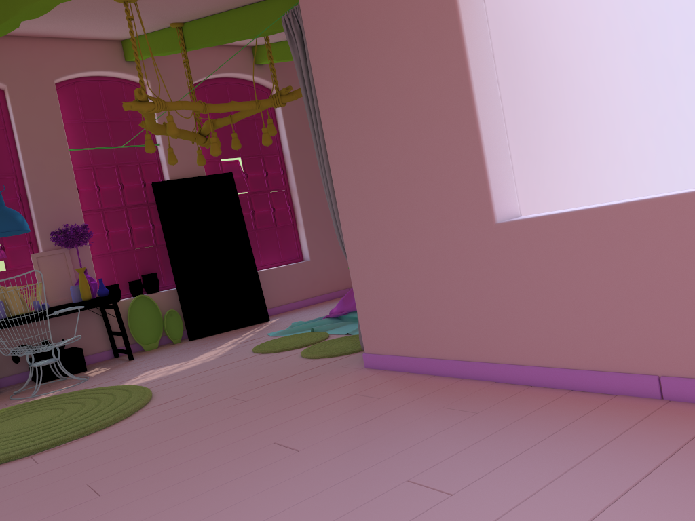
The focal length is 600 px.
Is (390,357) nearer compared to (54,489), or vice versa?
(54,489)

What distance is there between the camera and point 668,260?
2657mm

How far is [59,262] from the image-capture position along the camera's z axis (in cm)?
739

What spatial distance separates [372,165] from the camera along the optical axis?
160 inches

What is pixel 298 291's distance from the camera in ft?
31.2

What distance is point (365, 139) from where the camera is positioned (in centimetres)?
409

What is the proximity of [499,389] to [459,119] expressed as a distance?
1546 millimetres

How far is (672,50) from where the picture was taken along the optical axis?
16.4 feet

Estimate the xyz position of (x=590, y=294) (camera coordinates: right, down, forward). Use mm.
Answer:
(1205, 135, 2982)

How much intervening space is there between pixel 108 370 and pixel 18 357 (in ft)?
3.34

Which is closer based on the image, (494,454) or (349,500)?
(349,500)

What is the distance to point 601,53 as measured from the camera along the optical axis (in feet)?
14.1

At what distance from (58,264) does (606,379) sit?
21.5 ft

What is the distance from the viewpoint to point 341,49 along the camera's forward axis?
4.11 metres

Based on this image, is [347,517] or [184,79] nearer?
[347,517]

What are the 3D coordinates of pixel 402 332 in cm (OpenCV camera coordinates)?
(38, 45, 415)

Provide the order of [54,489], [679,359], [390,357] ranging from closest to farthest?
1. [679,359]
2. [54,489]
3. [390,357]

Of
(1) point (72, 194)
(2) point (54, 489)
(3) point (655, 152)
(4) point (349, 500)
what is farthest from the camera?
(1) point (72, 194)

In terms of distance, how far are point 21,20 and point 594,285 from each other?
13.9ft

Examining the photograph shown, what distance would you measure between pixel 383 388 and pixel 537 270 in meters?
1.28

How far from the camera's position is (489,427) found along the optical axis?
2.85 metres

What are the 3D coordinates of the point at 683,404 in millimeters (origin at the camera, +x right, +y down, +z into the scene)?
(1492, 610, 2675)

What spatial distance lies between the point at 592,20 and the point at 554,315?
7.78ft
